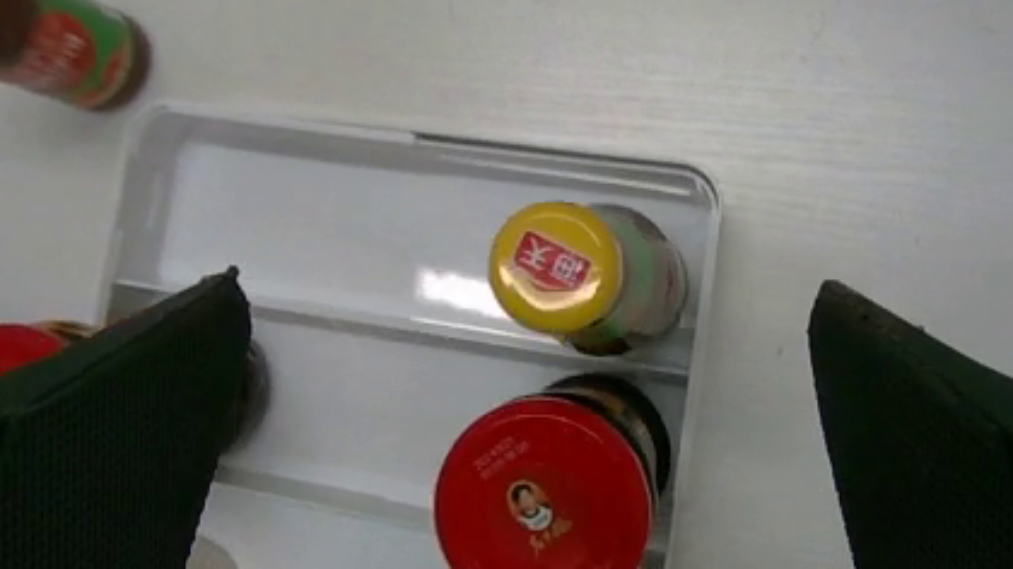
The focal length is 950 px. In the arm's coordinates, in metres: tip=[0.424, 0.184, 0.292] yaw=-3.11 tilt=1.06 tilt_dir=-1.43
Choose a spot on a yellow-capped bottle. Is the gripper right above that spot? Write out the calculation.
Yellow-capped bottle: pixel (565, 276)
Going straight down, the gripper lands at: (614, 322)
Offset right in the image: about -0.009 m
Offset up in the image: about 0.011 m
Image right, in the arm's axes = (cos(yaw), sin(yaw)) = (cos(-3.11), sin(-3.11)) = (-1.000, -0.032)
Image up, in the arm's axes = (-sin(yaw), cos(yaw)) = (0.032, -1.000)
Move = offset right * image right + offset up * image up = -0.009 * (-1.000, -0.032) + 0.011 * (0.032, -1.000) = (0.009, -0.011) m
New position = tip + move = (0.424, 0.184) + (0.009, -0.011) = (0.433, 0.173) m
Length of the move = sqrt(0.009^2 + (-0.011)^2) = 0.014 m
Lined up (within 0.02 m)? 0.014 < 0.02, so yes
